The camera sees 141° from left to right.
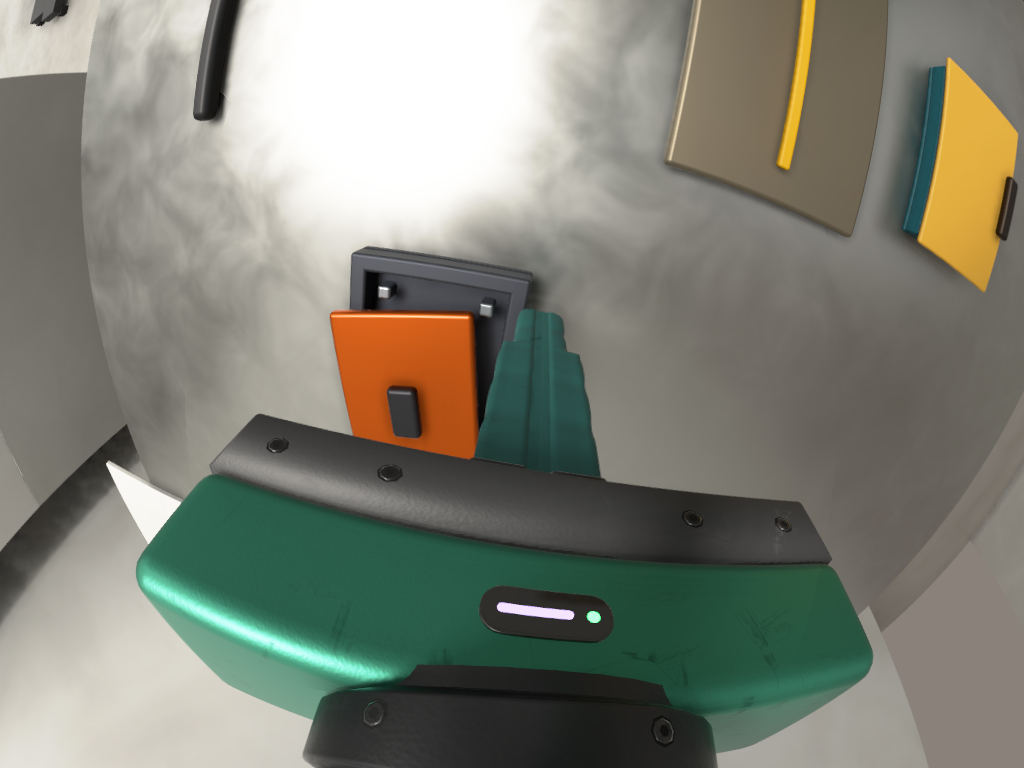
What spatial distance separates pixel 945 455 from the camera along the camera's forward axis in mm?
255

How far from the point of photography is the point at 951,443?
0.248 m

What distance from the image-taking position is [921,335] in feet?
0.684

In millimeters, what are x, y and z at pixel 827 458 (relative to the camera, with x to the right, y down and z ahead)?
(257, 61, 268)

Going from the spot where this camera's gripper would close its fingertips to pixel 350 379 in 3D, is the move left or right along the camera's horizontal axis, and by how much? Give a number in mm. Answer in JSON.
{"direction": "left", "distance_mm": 109}

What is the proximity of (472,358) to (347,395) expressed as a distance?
3.33 inches

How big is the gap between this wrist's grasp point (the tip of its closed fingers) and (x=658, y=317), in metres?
0.079

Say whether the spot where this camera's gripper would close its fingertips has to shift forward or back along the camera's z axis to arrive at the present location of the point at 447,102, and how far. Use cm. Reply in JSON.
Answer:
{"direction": "back", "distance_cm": 2.2}

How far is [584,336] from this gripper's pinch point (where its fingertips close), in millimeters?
47

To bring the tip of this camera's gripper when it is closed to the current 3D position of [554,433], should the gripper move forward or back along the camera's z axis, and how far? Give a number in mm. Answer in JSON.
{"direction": "back", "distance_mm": 96}

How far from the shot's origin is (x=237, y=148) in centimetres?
19.8

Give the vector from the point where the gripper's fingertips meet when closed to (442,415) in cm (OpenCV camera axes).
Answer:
(-5.4, 4.4, 3.6)

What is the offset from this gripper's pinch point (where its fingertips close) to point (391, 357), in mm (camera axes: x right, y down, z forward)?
(-80, 10, 20)

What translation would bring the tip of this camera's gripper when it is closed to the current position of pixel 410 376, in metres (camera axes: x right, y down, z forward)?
(-0.070, 0.021, 0.025)

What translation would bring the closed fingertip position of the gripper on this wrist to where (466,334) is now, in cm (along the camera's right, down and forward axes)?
(-3.7, -0.1, 1.0)

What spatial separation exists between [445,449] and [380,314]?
9.2 centimetres

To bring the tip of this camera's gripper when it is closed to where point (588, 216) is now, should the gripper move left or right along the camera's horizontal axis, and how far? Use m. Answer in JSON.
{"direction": "right", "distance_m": 0.028}

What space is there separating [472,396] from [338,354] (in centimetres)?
8.3

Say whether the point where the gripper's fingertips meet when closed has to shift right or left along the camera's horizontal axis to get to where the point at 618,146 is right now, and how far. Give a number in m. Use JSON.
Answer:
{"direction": "right", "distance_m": 0.043}

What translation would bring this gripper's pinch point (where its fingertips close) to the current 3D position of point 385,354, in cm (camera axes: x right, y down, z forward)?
(-8.4, 0.9, 2.0)
